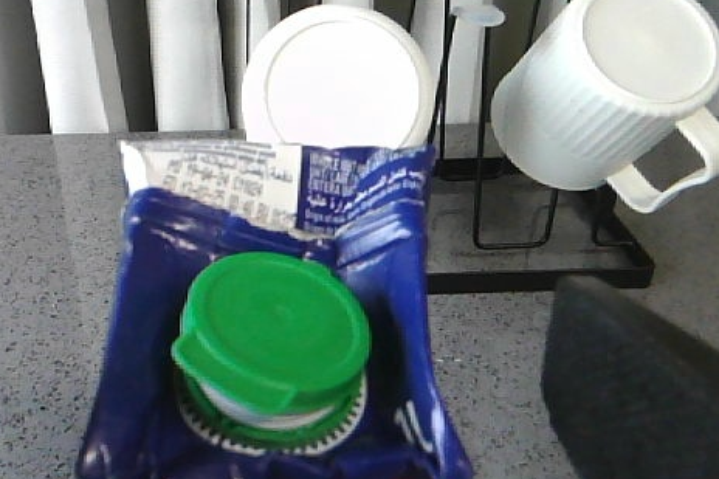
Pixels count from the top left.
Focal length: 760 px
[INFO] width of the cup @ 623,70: 9.8cm
